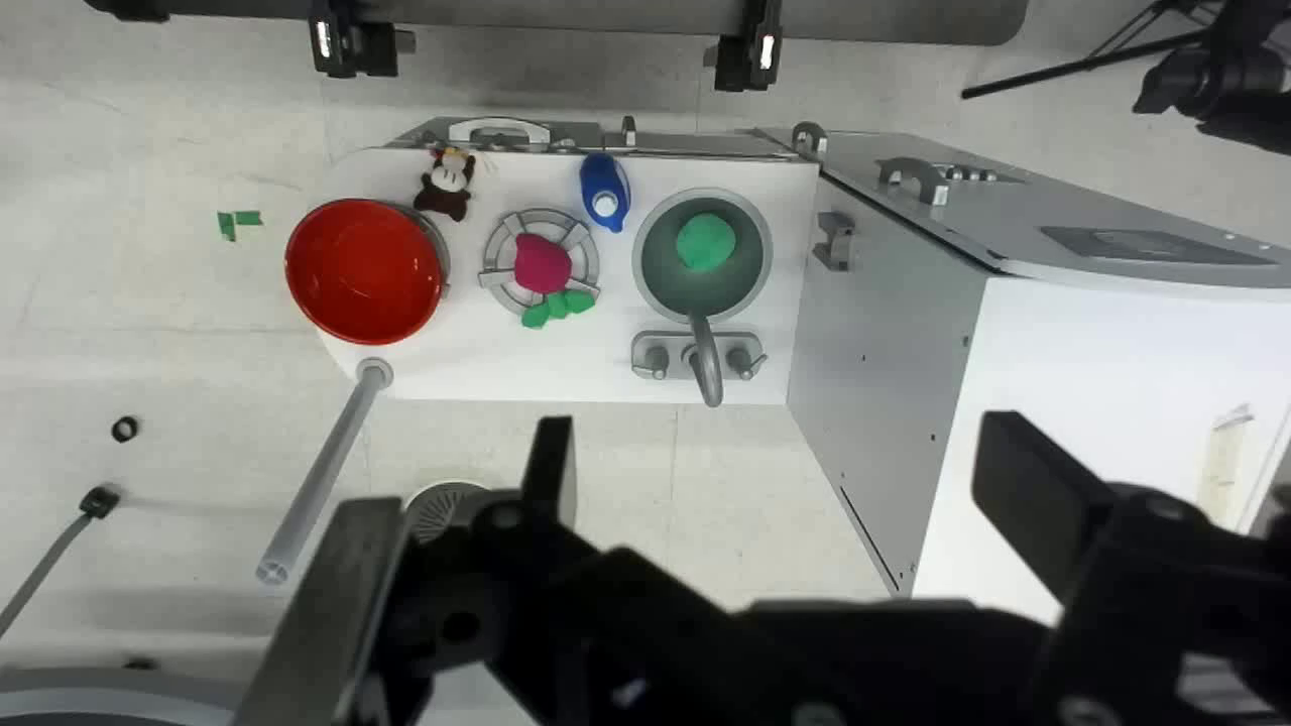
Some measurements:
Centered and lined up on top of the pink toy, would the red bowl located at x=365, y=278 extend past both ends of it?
yes

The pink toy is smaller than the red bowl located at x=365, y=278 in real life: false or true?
true

